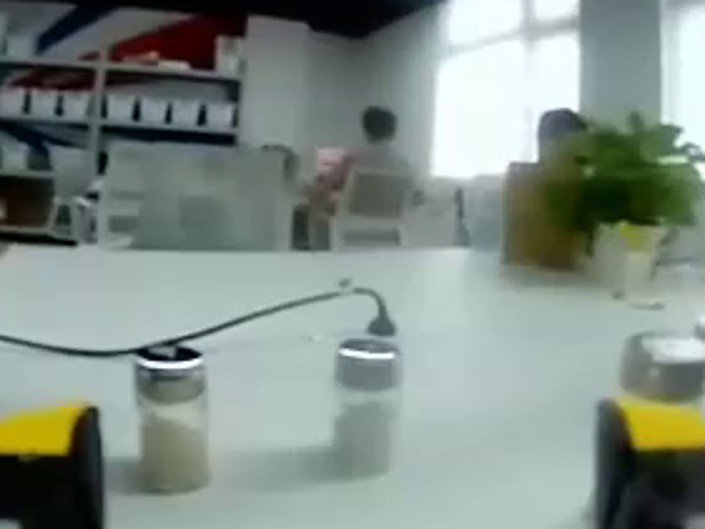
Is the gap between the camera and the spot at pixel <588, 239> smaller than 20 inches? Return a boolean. false
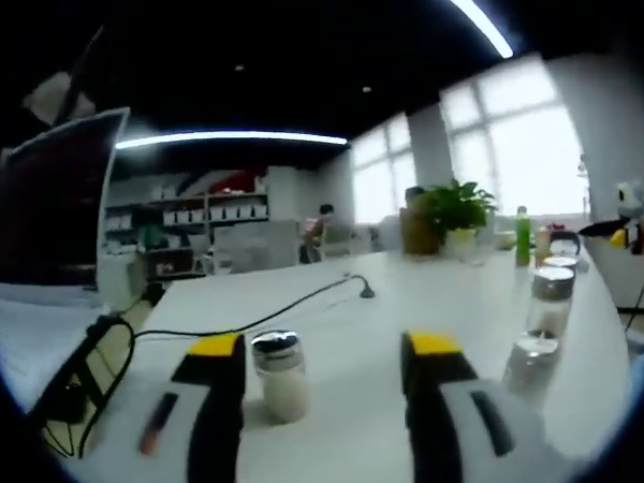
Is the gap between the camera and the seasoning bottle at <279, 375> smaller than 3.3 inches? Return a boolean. false
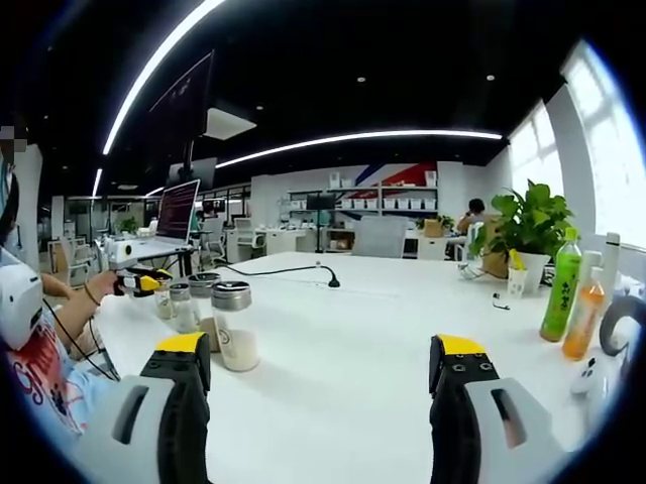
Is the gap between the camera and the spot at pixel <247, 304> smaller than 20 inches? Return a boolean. true
